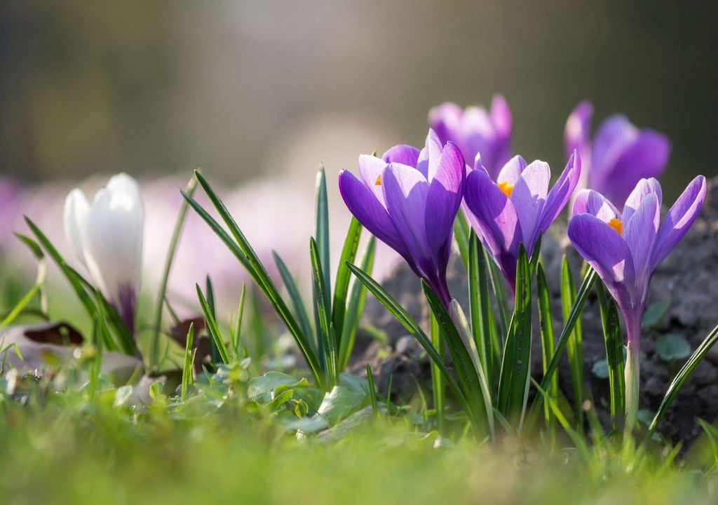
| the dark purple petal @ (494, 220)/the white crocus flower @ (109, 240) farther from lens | the white crocus flower |
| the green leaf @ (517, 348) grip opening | 0.8 cm |
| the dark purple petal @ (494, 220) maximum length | 3.6 cm |
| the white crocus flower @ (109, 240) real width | 2.7 cm |
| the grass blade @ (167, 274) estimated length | 7.6 cm |
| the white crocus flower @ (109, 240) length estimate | 5.5 cm |
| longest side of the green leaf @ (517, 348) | 5.4 cm |
